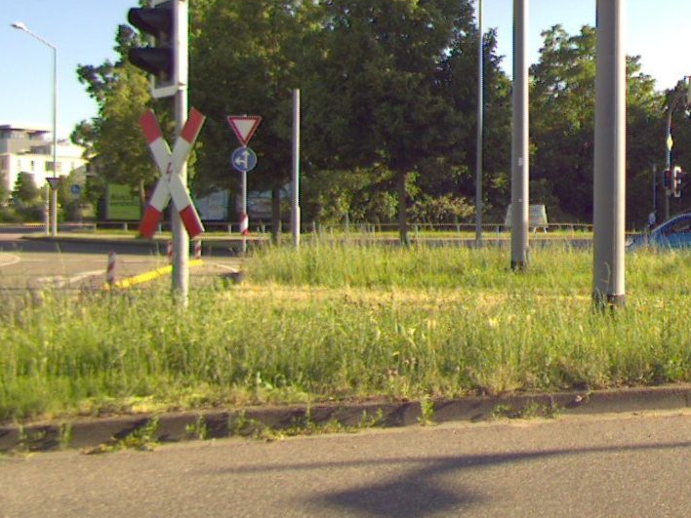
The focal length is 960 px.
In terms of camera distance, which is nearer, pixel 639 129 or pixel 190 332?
pixel 190 332

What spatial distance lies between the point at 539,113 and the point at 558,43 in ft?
18.4

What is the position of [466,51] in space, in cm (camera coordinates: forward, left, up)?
(3561, -444, 748)

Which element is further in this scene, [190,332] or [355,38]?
[355,38]

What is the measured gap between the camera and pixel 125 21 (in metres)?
66.6

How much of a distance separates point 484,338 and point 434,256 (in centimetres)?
1072

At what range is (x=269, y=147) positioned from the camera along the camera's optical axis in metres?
41.8

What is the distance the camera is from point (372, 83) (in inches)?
1461

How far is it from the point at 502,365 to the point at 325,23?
3640cm

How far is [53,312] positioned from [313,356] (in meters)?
1.92

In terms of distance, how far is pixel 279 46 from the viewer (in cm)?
4320

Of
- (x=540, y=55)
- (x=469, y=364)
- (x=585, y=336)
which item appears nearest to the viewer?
(x=469, y=364)

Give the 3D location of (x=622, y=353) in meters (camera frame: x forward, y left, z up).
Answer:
(7.00, -2.05, -0.70)

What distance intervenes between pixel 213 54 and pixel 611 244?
115 feet

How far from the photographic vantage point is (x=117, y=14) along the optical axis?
66.6 metres

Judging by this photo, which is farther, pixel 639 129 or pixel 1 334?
pixel 639 129

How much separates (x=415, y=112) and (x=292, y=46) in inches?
258

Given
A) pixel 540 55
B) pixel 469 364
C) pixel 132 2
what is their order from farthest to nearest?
pixel 540 55, pixel 132 2, pixel 469 364

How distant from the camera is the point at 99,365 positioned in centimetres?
656

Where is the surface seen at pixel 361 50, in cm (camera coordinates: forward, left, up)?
(3514, -61, 722)

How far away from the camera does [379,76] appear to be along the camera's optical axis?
35617 millimetres

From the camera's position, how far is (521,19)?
17410mm

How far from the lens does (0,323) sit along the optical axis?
26.7 ft
